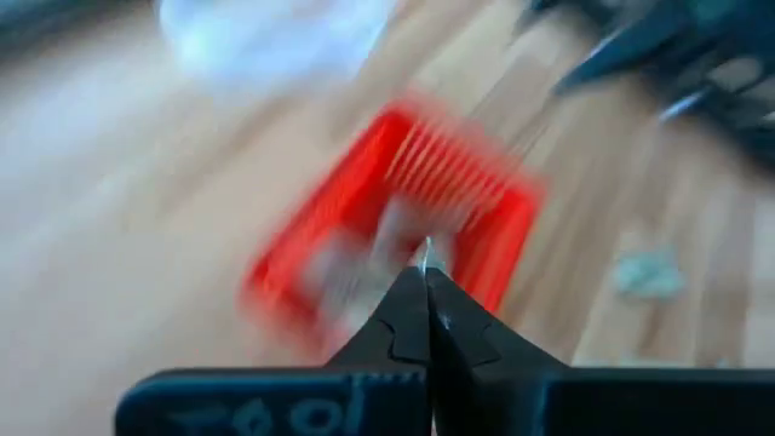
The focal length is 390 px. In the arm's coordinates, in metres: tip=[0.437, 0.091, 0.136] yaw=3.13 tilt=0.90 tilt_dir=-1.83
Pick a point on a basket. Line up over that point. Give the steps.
Basket: at (420, 158)
Where the gripper would land: (343, 365)
Gap right in the picture ~ 0.040 m
Gap up in the picture ~ 0.128 m
Picture right, in the arm's axes = (cos(yaw), sin(yaw)) = (cos(3.13), sin(3.13)) = (-1.000, 0.012)
Picture up, in the arm's axes = (-sin(yaw), cos(yaw)) = (-0.012, -1.000)
Move = gap right * picture right + gap up * picture up = 0.040 * (-1.000, 0.012) + 0.128 * (-0.012, -1.000) = (-0.042, -0.128) m
Target = tip + move = (0.437, 0.091) + (-0.042, -0.128) = (0.395, -0.037) m
Length of the move = sqrt((-0.042)**2 + (-0.128)**2) = 0.135 m
Lined up already (within 0.02 m)? 0.135 >= 0.02, so no
